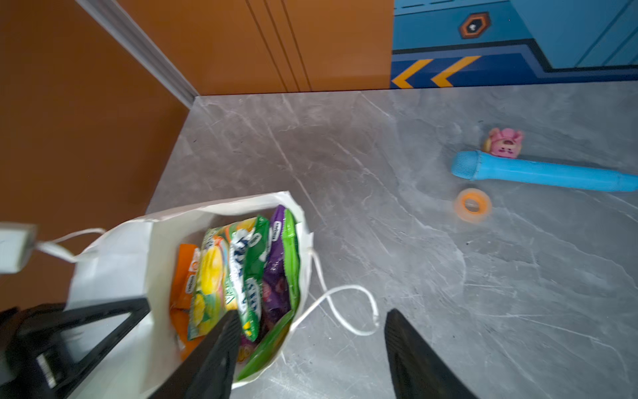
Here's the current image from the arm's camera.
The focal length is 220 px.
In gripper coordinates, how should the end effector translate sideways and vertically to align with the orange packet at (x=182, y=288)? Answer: 15.9 centimetres left; 14.0 centimetres down
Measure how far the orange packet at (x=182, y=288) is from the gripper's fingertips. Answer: 25.5 centimetres
